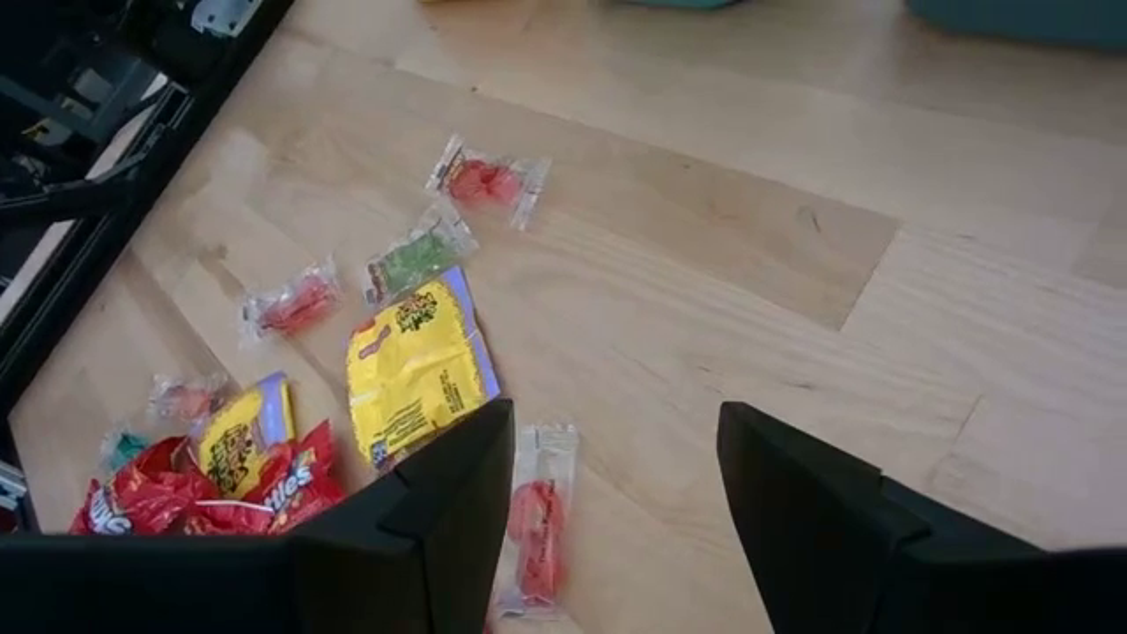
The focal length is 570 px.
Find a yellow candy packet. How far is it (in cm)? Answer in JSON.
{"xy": [419, 367], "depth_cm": 27.6}
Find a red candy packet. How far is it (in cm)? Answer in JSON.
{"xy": [300, 490], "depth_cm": 28.2}
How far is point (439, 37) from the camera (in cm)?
39.3
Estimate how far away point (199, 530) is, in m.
0.283
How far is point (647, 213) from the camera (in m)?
0.262
